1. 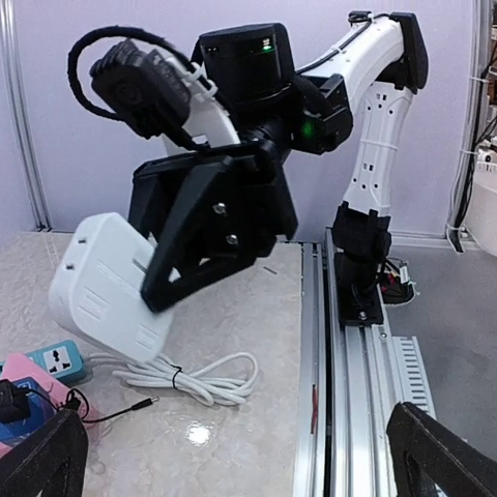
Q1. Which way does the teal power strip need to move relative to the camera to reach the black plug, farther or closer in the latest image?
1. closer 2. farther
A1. 1

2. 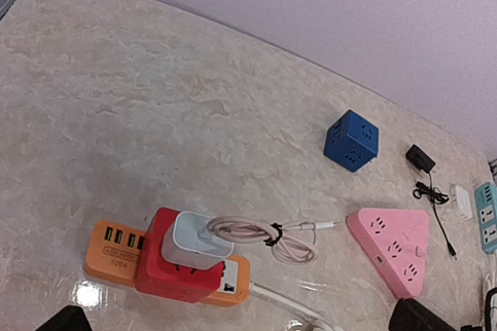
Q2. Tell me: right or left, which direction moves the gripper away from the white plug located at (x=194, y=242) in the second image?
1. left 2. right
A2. 2

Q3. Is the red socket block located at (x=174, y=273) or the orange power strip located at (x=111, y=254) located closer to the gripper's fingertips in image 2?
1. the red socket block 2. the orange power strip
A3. 1

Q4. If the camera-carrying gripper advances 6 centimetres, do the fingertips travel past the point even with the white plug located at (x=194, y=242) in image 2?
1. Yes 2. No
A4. 2

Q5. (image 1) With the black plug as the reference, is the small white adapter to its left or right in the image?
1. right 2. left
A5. 1

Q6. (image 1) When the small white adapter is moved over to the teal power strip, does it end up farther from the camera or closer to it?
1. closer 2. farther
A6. 2

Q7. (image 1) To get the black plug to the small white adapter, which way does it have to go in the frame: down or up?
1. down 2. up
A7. 2

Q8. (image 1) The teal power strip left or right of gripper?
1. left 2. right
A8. 1

